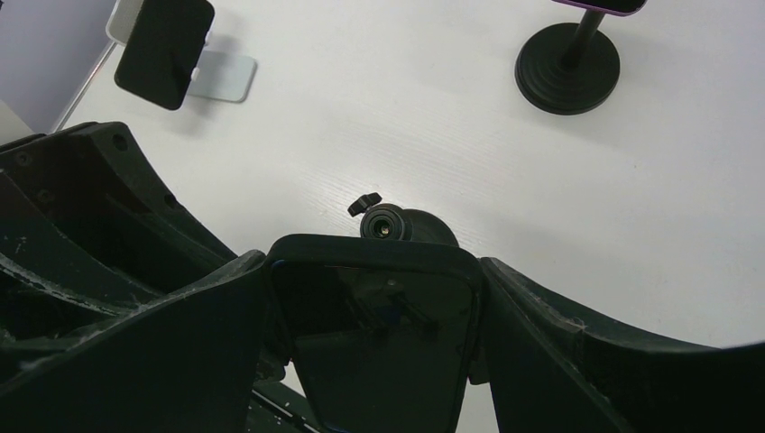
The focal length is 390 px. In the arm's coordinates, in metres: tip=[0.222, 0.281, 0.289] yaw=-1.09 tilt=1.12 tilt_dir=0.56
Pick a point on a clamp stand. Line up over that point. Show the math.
Clamp stand: pixel (566, 65)
Where the gripper would land: (372, 262)
Error right in the image ≈ 0.173 m
Error up in the image ≈ 0.249 m
Image right, in the arm's axes = (cos(yaw), sin(yaw)) = (cos(-1.09), sin(-1.09)) = (0.462, -0.887)
Image up, in the arm's axes = (-sin(yaw), cos(yaw)) = (0.887, 0.462)
Move = error right × image right + error up × image up = 0.173 × (0.462, -0.887) + 0.249 × (0.887, 0.462) = (0.301, -0.038) m
Target = tip + move = (0.222, 0.281) + (0.301, -0.038) = (0.523, 0.243) m
Length of the move = √(0.301² + (-0.038)²) = 0.303 m
Lined up already (within 0.02 m)? 0.303 ≥ 0.02, so no
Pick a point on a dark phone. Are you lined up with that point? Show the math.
Dark phone: pixel (173, 22)
Where the gripper would land: (372, 262)
Error right in the image ≈ -0.271 m
Error up in the image ≈ 0.302 m
Image right, in the arm's axes = (cos(yaw), sin(yaw)) = (cos(-1.09), sin(-1.09)) = (0.462, -0.887)
Image up, in the arm's axes = (-sin(yaw), cos(yaw)) = (0.887, 0.462)
Move = error right × image right + error up × image up = -0.271 × (0.462, -0.887) + 0.302 × (0.887, 0.462) = (0.143, 0.380) m
Target = tip + move = (0.222, 0.281) + (0.143, 0.380) = (0.365, 0.661) m
Length of the move = √(0.143² + 0.380²) = 0.406 m
Lined up (within 0.02 m)? 0.406 ≥ 0.02, so no
